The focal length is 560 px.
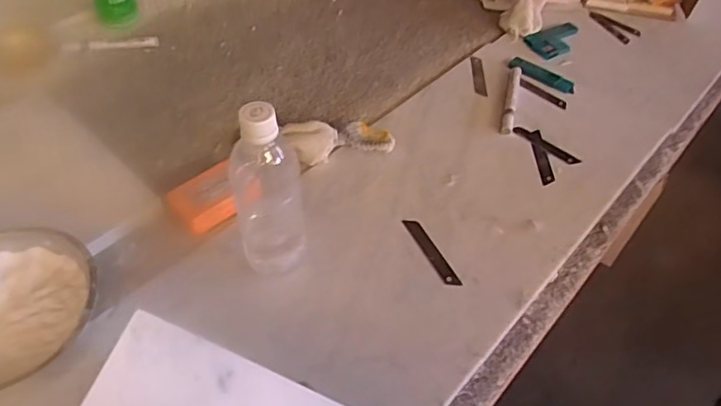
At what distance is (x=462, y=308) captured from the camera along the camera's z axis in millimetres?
576

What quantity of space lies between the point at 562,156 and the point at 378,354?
1.205 feet

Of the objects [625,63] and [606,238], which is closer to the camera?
[606,238]

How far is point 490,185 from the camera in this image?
2.239 feet

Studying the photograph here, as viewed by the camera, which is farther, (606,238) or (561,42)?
(561,42)

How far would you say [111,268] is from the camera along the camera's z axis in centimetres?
59.7

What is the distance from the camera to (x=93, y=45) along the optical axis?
0.860 meters

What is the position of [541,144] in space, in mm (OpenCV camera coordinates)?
(240, -78, 738)

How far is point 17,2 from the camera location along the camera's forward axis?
921 millimetres

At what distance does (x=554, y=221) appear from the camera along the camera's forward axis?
25.68 inches

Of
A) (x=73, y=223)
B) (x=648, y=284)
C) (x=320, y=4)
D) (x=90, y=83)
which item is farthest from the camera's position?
(x=648, y=284)

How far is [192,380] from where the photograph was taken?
0.421 m

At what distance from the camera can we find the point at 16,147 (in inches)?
28.76

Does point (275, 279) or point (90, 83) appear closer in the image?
point (275, 279)

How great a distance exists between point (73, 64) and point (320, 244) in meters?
0.513

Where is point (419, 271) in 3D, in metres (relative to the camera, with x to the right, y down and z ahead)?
(0.064, 0.073, 0.604)

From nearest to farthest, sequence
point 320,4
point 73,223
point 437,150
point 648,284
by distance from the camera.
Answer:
point 73,223 → point 437,150 → point 320,4 → point 648,284

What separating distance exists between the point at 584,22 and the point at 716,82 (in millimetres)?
223

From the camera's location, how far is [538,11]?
92.8 centimetres

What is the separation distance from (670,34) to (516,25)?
0.268 meters

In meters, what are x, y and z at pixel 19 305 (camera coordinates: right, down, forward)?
(-0.321, 0.096, 0.532)

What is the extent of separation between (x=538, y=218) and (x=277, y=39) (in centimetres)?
51.1

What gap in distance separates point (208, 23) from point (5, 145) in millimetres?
362
